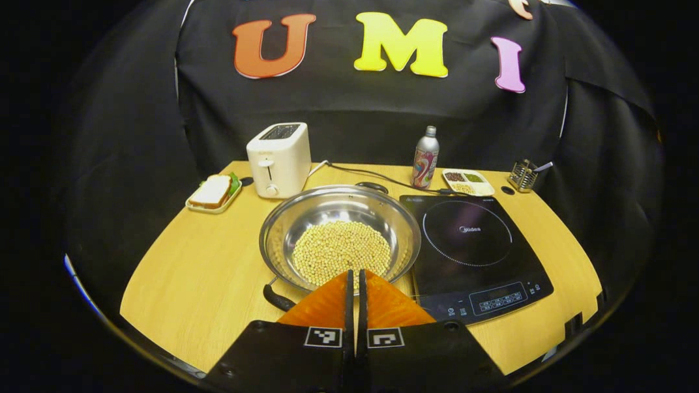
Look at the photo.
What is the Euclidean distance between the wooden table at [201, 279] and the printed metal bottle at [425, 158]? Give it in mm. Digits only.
600
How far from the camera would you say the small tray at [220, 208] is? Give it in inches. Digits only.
17.6
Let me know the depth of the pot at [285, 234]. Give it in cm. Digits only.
37.6
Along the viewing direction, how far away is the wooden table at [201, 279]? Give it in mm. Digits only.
290
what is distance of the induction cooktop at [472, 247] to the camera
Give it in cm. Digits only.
31.0
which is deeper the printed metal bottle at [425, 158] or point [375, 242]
printed metal bottle at [425, 158]
